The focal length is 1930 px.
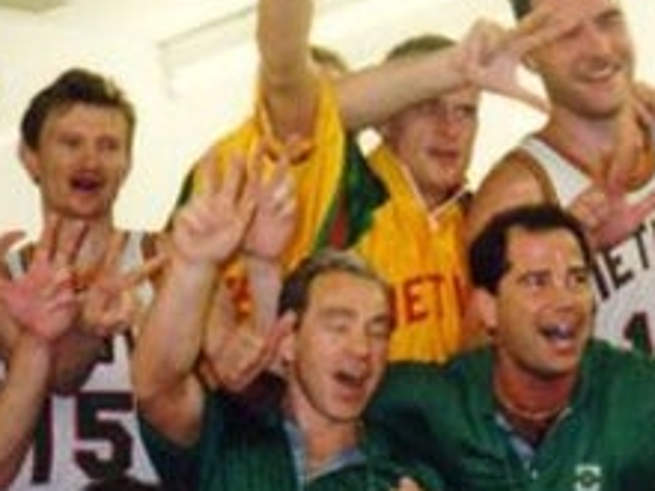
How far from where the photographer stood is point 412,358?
4.49m

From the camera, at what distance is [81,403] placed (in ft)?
15.1

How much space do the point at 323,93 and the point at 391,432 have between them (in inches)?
32.7

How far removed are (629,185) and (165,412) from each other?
143 cm

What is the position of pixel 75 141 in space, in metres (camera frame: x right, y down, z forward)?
(-0.62, -0.26, 4.86)

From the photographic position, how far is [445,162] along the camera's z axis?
5.05 meters

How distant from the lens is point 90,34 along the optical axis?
11493mm

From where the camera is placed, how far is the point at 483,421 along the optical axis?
159 inches

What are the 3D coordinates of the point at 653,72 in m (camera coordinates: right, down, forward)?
(1.53, -0.81, 8.98)

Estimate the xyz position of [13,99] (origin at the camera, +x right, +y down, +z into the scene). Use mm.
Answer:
(-1803, -836, 11307)

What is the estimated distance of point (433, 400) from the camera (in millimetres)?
4073

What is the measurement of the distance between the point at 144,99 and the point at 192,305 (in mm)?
7948

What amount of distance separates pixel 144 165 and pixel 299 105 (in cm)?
757

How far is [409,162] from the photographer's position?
5.06 meters

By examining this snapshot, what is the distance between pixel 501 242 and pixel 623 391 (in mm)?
407

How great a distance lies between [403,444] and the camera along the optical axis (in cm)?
409

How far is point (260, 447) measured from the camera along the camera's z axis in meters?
3.96

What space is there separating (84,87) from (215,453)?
4.51 feet
